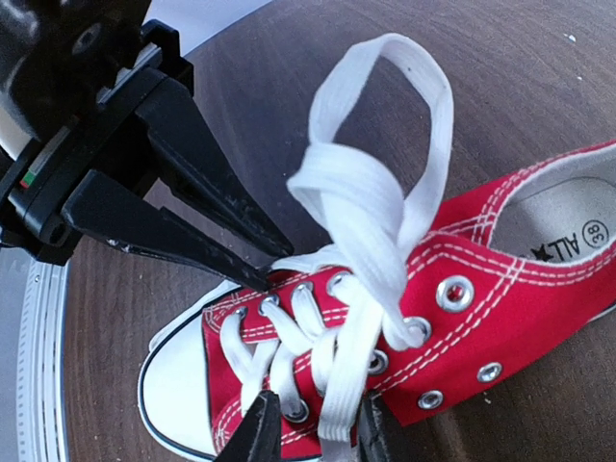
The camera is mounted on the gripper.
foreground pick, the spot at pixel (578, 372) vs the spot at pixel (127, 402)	the spot at pixel (578, 372)
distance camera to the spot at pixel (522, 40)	19.0 centimeters
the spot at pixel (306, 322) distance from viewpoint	10.4 centimeters
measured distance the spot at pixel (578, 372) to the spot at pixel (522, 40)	23.4 centimeters
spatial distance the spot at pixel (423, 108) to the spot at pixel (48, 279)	43.3 centimeters
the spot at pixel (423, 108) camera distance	19.5 centimeters
